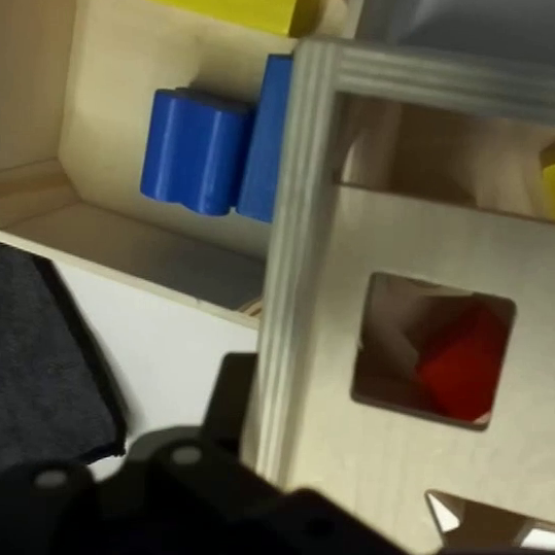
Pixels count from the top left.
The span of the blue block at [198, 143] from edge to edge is 37 millimetres.
